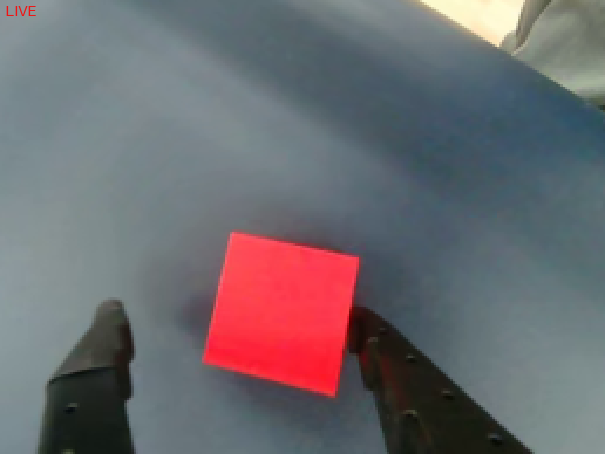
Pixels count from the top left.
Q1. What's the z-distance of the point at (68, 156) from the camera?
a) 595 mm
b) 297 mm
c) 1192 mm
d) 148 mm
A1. d)

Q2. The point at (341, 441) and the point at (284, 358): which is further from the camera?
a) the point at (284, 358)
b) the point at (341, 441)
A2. b)

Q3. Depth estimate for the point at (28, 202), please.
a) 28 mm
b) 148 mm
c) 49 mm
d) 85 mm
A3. b)

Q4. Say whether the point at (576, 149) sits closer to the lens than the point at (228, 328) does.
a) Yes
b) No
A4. b)

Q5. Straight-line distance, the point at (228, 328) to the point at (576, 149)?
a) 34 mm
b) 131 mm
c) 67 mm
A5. b)

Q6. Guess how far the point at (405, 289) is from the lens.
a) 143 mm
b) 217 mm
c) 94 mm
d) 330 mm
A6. a)

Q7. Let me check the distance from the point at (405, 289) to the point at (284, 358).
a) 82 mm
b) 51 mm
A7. b)

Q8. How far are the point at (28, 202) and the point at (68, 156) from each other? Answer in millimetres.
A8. 23 mm

